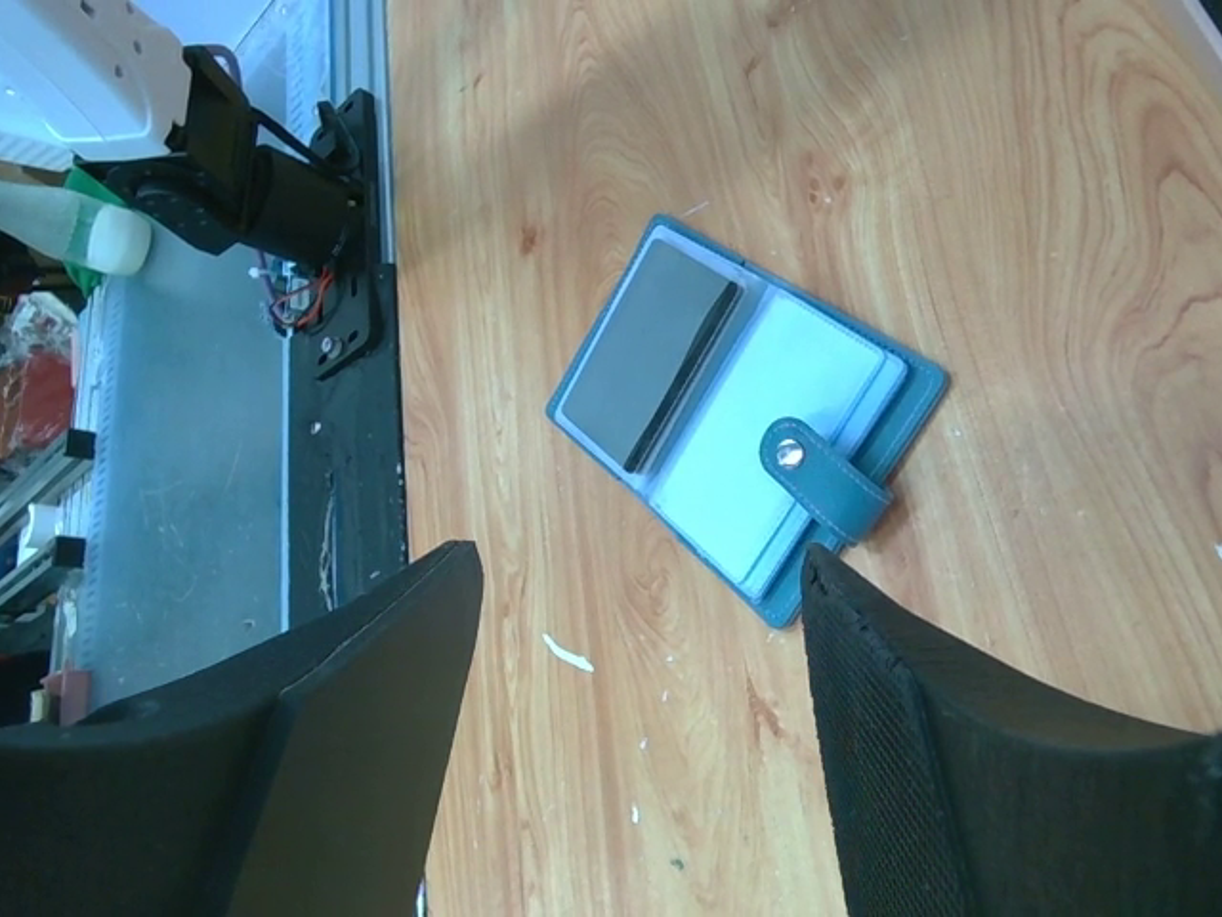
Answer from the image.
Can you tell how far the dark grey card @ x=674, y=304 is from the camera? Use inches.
About 13.0 inches.

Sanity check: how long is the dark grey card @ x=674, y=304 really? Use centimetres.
About 8.5 centimetres.

